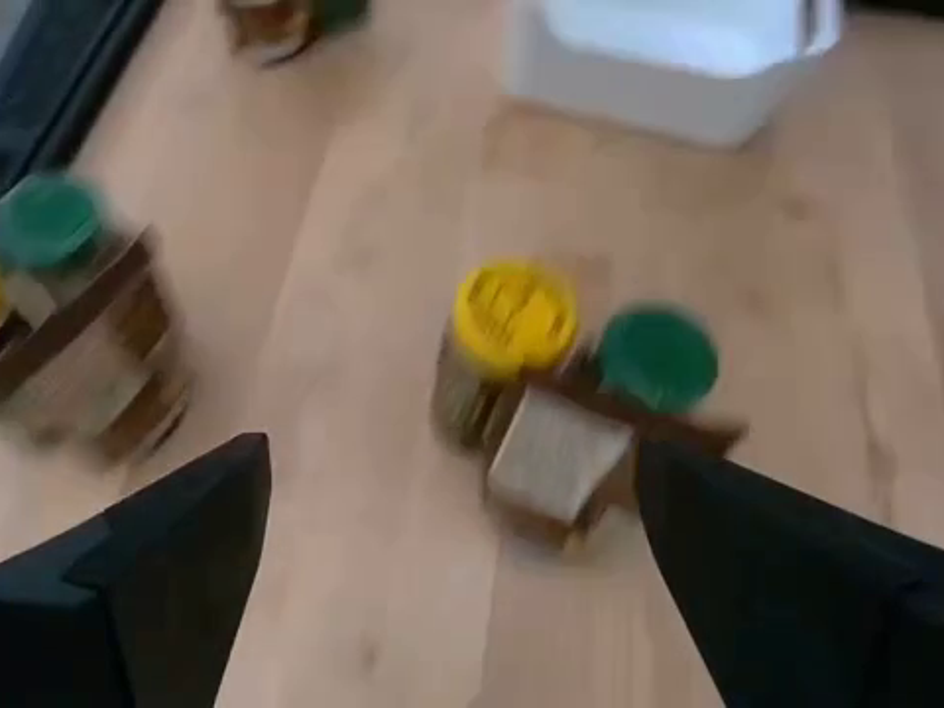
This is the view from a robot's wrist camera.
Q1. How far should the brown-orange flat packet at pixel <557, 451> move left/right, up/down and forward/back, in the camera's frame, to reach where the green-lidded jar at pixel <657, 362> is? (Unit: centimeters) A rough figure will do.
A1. 4 centimetres to the right, 3 centimetres up and 1 centimetre forward

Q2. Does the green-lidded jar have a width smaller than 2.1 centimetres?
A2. no

